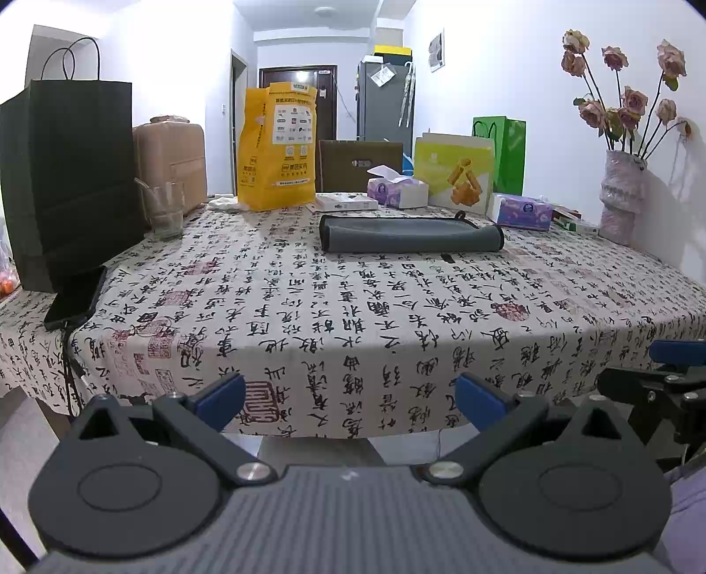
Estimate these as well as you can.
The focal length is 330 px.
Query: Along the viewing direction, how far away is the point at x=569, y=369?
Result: The point at x=569, y=369 sits about 29.1 cm away.
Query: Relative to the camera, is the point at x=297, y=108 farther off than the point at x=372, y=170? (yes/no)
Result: no
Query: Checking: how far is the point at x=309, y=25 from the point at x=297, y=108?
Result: It's about 431.1 cm.
